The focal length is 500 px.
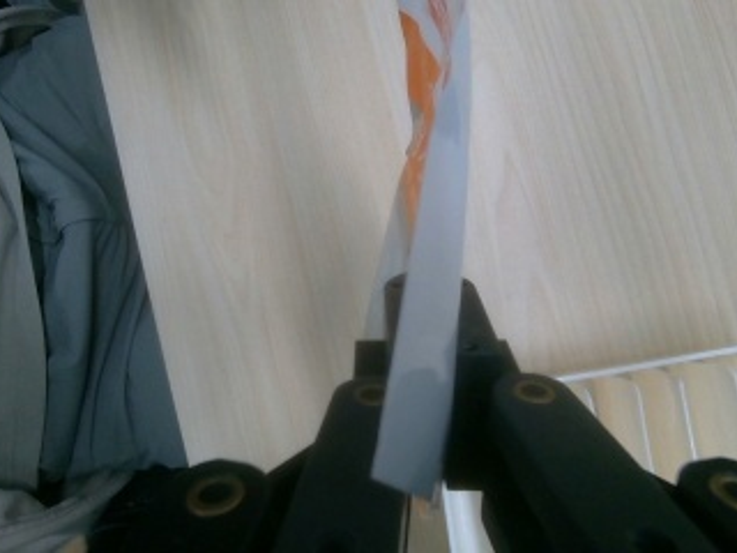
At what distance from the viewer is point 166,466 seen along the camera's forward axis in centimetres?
43.1

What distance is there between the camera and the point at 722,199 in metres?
0.333

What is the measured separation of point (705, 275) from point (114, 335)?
0.440 metres

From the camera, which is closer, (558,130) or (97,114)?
(558,130)

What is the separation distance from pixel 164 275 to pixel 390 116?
189mm

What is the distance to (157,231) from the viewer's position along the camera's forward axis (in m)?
0.346

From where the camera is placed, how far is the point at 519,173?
1.113ft

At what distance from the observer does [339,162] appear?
34.4cm

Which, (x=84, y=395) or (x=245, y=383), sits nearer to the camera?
(x=245, y=383)

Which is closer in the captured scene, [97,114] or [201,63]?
[201,63]

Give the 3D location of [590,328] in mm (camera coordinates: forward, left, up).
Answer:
(332, -149, -35)

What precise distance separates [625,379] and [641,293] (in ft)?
0.259

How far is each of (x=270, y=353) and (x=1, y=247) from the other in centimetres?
21.1

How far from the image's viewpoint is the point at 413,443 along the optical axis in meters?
0.069

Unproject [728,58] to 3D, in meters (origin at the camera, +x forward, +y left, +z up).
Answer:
(0.338, -0.250, 0.151)

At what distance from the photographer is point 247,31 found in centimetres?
35.3

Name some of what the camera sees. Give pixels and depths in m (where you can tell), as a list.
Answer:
- pouch (427, 231)
- tray (698, 392): 0.275 m

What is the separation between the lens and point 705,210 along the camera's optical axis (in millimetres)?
333
